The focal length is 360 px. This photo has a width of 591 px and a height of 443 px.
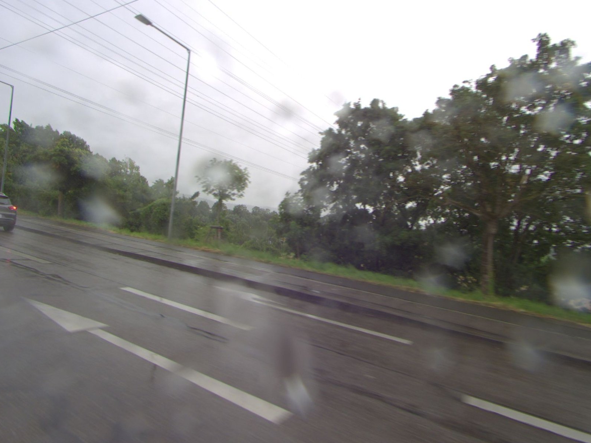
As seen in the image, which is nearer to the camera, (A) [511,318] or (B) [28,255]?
(A) [511,318]

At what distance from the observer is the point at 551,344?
6422 mm

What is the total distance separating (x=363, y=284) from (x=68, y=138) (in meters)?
71.5

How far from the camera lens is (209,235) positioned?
15.7 m

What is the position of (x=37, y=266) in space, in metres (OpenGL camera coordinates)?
(-5.80, -0.98, -8.23)

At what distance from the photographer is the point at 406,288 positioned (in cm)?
1049

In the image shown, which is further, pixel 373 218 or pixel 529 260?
pixel 373 218

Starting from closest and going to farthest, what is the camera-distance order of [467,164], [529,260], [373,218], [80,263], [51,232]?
1. [80,263]
2. [467,164]
3. [529,260]
4. [51,232]
5. [373,218]

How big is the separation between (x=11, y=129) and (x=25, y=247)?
5919 centimetres

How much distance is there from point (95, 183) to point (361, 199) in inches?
678

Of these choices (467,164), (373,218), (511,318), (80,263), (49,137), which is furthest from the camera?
(49,137)

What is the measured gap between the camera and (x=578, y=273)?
38.9 feet

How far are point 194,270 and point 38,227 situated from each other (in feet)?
36.4

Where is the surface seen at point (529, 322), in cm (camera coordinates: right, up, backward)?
(533, -220, -818)

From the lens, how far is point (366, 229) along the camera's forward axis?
1951 centimetres

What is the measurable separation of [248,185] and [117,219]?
1216cm

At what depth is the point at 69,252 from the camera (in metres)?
10.9

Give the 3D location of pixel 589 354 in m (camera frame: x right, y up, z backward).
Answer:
(5.02, -2.18, -6.11)

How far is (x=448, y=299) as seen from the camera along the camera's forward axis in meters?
9.60

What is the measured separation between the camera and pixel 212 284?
8.91m

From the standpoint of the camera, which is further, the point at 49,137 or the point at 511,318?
the point at 49,137

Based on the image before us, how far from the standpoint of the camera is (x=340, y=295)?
859 cm

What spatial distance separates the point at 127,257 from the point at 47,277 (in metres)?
4.74
